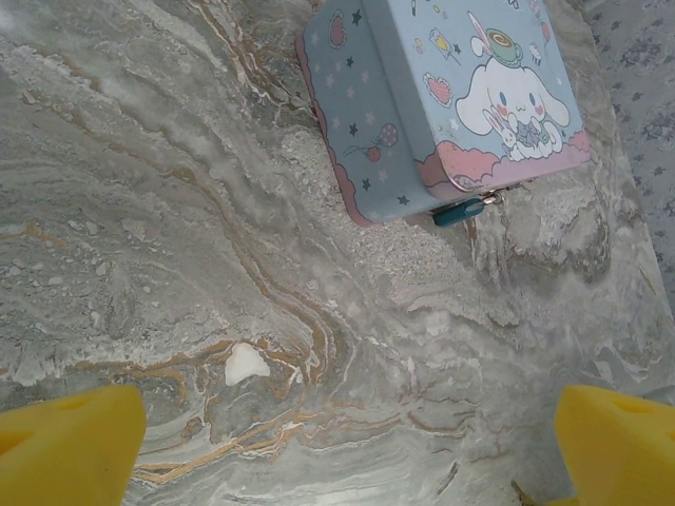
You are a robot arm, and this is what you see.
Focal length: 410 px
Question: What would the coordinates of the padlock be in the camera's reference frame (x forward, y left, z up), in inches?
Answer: [10.9, -3.3, 1.0]

